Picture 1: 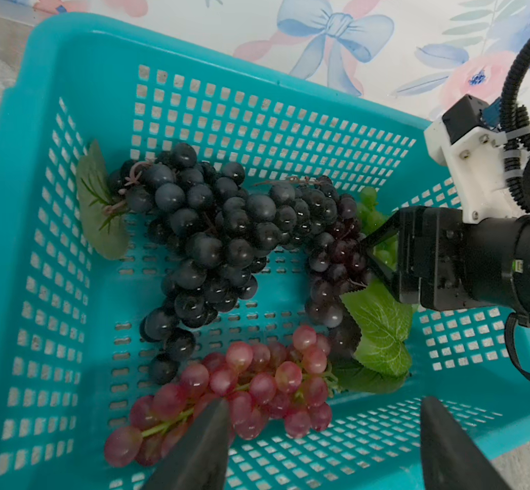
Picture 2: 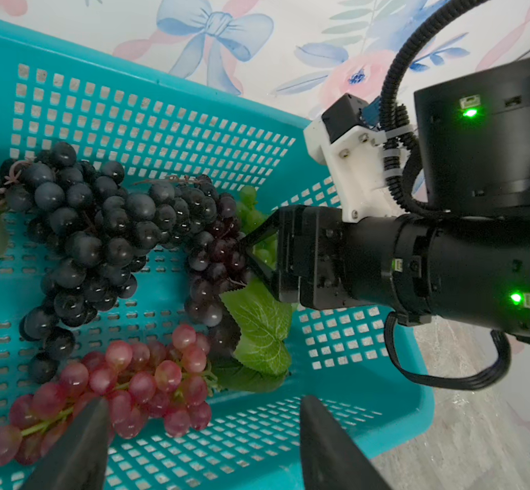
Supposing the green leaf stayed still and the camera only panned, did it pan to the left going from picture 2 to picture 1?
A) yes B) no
A
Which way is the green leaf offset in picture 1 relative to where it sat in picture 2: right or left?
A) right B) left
A
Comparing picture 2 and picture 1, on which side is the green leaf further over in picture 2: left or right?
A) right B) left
B
